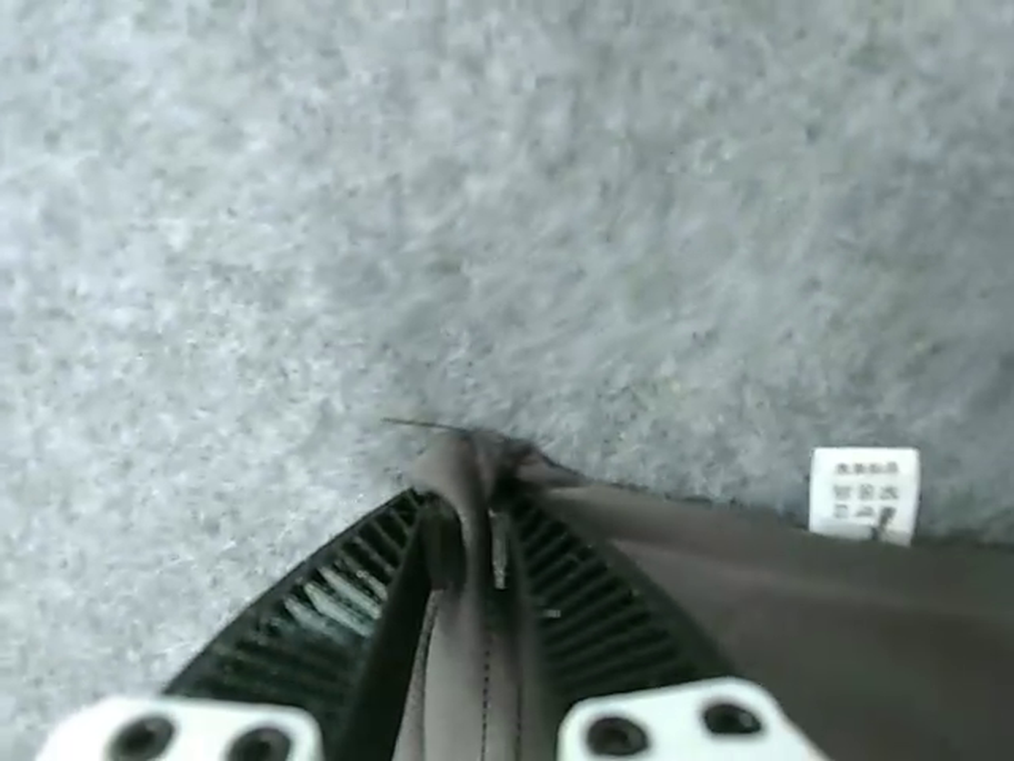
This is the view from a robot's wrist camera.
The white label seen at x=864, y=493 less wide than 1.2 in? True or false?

true

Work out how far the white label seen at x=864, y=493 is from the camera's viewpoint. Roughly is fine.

about 5 in

